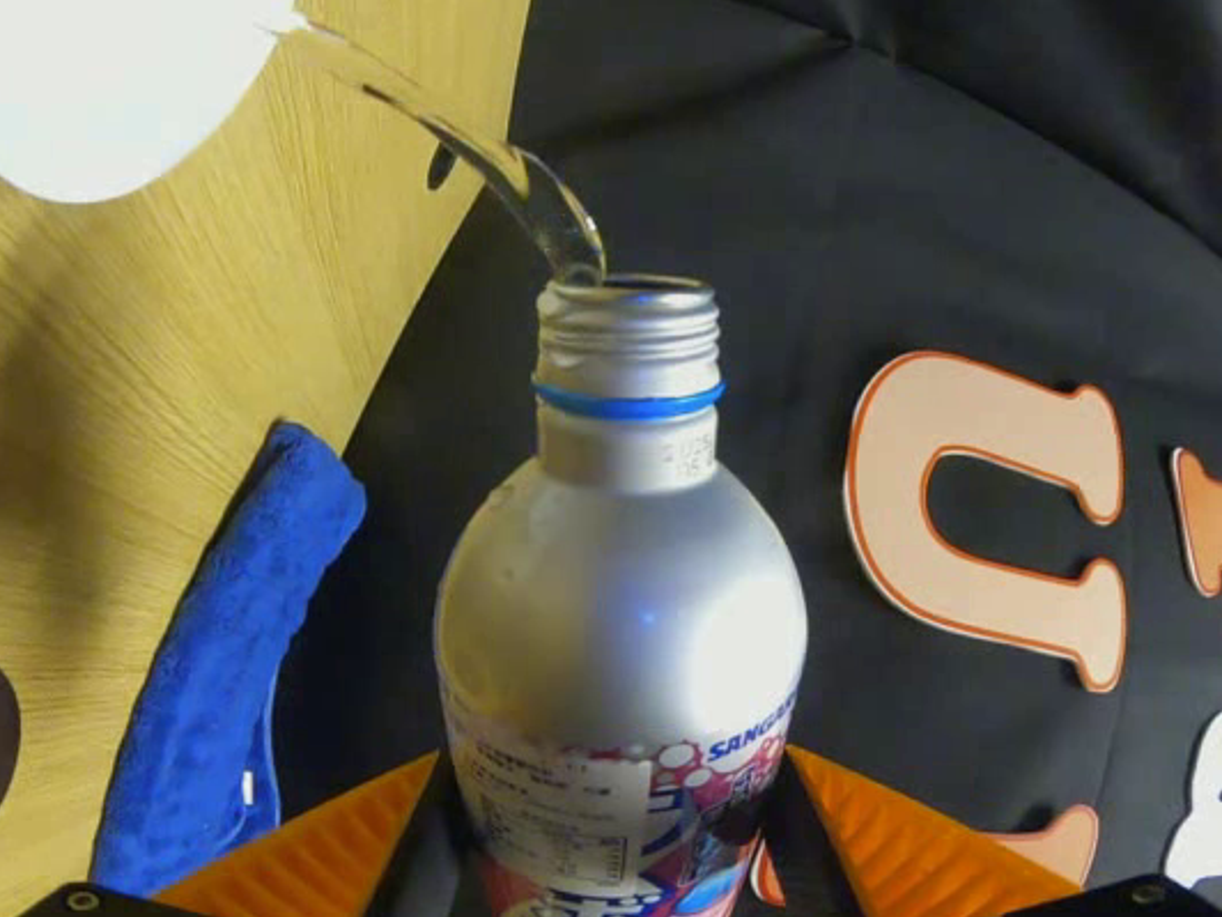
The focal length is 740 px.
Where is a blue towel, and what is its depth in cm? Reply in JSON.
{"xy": [219, 649], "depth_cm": 33.9}
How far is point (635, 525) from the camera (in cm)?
9.3
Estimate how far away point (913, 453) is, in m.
0.540
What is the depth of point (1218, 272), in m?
0.741
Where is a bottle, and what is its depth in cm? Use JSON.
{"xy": [616, 584], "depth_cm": 8.9}
